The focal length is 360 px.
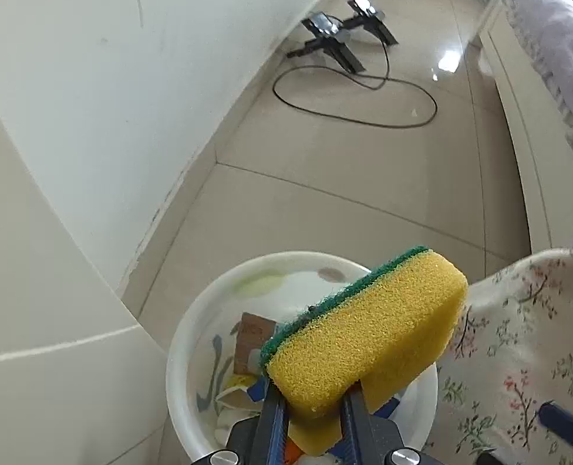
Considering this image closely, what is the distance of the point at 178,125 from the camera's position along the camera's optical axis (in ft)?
1.752

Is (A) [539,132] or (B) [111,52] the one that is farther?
(A) [539,132]

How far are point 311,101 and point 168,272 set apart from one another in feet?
1.855

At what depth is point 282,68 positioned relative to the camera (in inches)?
37.92

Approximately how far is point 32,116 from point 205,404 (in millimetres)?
292

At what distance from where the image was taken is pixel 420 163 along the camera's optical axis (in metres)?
0.818

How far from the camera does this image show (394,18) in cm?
134.0

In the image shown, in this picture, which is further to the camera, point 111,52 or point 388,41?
point 388,41

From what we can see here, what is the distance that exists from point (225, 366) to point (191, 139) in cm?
41.1

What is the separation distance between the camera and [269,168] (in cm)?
74.8

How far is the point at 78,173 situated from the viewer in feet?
1.077

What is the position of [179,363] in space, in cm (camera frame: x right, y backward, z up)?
(-7.7, -23.4, -8.9)

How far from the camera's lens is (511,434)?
0.197 m

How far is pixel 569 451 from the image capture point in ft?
0.625

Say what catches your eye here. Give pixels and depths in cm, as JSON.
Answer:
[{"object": "pale tiled floor", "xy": [326, 196], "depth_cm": 72.6}, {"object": "sponge", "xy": [366, 331], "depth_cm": 10.9}, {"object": "white wall", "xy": [91, 49], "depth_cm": 27.8}]

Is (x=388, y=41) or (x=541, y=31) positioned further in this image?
(x=388, y=41)

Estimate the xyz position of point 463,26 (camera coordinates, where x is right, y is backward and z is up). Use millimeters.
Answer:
(870, -1501, 1133)

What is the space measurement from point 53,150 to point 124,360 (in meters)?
0.208
